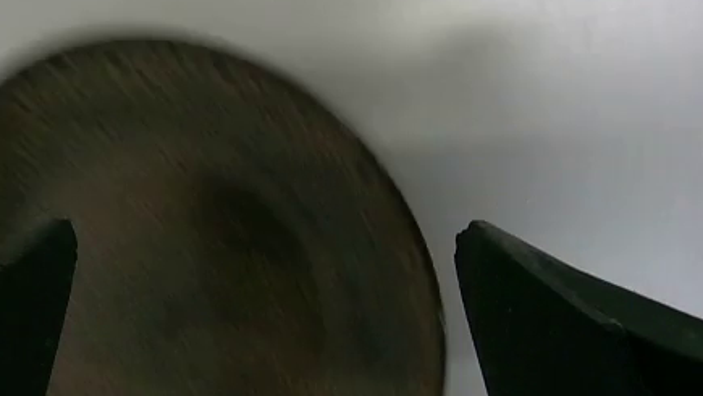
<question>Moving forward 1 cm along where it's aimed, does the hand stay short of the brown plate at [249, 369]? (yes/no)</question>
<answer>Yes</answer>
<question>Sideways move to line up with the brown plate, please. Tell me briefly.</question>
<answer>1 cm to the left, approximately.</answer>
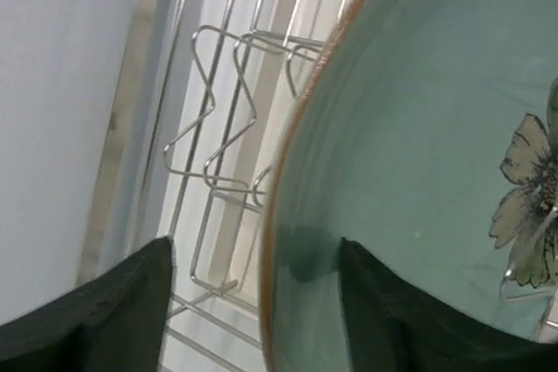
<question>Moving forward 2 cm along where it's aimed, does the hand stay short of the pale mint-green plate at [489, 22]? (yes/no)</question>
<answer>Yes</answer>
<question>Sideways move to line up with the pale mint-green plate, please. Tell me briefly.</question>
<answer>7 cm to the right, approximately.</answer>
